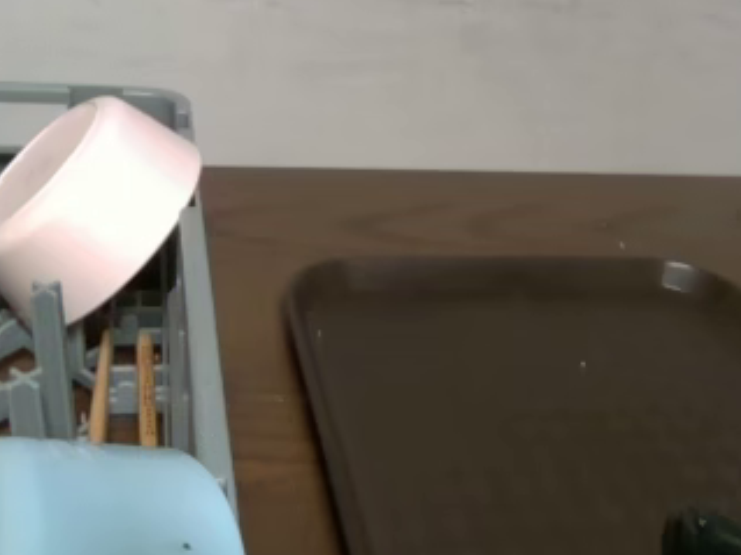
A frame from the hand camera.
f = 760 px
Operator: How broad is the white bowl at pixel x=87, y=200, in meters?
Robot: 0.102
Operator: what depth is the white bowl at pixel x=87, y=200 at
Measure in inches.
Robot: 12.3
